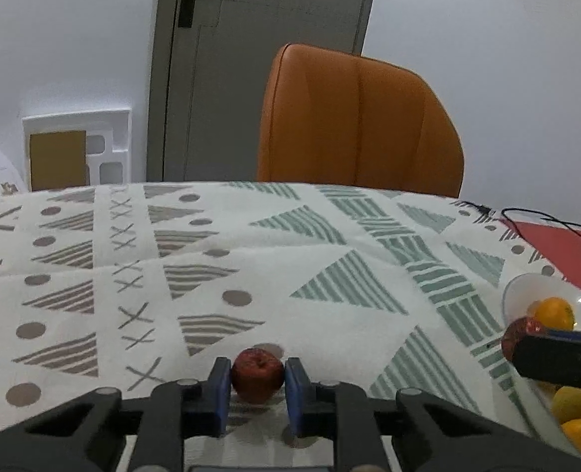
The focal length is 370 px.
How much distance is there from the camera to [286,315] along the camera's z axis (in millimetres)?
218

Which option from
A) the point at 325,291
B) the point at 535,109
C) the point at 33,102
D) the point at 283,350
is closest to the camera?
the point at 283,350

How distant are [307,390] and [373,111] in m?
0.682

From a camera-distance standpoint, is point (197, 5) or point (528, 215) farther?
point (197, 5)

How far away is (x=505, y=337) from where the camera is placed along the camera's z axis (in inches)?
5.73

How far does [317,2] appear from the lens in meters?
1.376

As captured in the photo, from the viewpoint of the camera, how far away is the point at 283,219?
31.7 centimetres

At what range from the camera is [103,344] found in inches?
6.68

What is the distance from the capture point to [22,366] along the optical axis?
142mm

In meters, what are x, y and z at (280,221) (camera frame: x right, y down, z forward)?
(-0.008, -0.012, 0.314)

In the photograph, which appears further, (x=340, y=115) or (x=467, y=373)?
(x=340, y=115)

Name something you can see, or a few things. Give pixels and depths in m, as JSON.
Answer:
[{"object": "wrinkled dark-red fruit", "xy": [258, 374], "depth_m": 0.136}]

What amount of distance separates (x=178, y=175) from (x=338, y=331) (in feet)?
4.881

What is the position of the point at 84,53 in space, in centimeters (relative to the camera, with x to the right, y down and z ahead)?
(-77.6, -74.5, 115.9)

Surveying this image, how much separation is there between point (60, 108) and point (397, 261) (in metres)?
1.474

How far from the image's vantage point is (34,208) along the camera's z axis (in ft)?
0.890

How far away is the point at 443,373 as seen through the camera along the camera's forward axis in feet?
0.658

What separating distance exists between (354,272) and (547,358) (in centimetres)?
16.2
